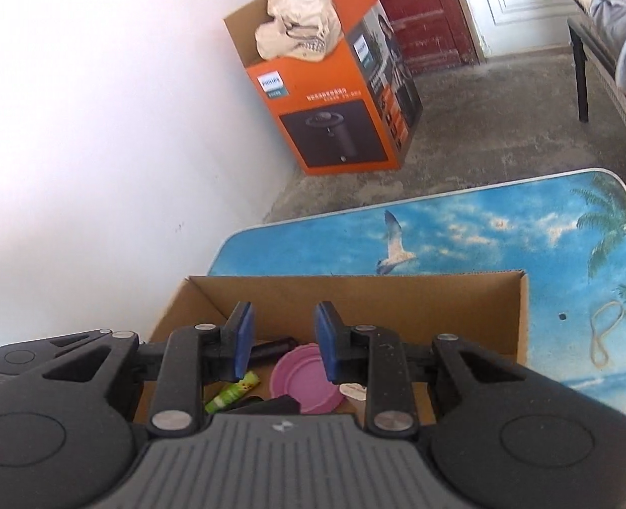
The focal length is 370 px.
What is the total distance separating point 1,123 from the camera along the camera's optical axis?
632 mm

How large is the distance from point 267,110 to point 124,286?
3.071 feet

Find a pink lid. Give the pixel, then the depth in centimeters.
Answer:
(302,382), 35.6 centimeters

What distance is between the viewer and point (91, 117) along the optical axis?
855 millimetres

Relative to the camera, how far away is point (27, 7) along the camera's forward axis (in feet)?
2.044

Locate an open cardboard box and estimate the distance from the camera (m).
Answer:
(353,297), 0.297 m

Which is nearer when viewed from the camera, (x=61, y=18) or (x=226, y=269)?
(x=226, y=269)

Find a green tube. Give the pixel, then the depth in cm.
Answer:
(232, 392), 37.1 cm

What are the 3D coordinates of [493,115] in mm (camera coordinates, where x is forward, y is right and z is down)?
(1309, 732, -534)

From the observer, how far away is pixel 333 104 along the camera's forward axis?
123.0 cm

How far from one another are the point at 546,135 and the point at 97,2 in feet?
5.099

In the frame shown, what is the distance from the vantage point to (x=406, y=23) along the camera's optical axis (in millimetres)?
1607

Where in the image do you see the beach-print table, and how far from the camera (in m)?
(479, 236), 0.392 m

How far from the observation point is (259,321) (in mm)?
389

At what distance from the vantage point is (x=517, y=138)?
1.167 metres

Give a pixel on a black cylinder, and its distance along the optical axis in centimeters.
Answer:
(273, 347), 38.5 centimeters

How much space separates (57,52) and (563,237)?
115.7 cm

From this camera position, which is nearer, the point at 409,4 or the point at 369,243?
the point at 369,243

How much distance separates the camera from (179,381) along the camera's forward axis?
0.225ft

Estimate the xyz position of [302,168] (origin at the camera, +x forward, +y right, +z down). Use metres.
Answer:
(1.569, -0.042, -0.362)

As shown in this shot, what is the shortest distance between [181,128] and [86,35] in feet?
1.465

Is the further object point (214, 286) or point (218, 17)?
point (218, 17)

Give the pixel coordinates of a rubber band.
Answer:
[605, 333]
